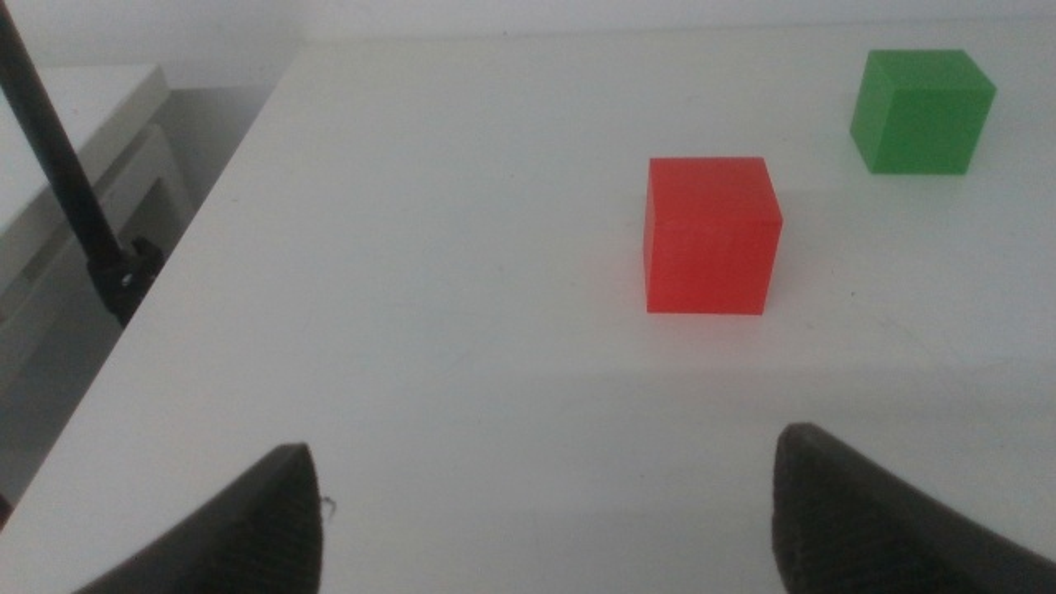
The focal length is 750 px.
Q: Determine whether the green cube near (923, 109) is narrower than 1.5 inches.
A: no
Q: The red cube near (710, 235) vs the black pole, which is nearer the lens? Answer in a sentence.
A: Comparing how far the red cube near (710, 235) and the black pole are from the camera, the nearer is the red cube.
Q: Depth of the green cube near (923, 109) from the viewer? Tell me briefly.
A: The green cube near (923, 109) sits 14.9 inches from the camera.
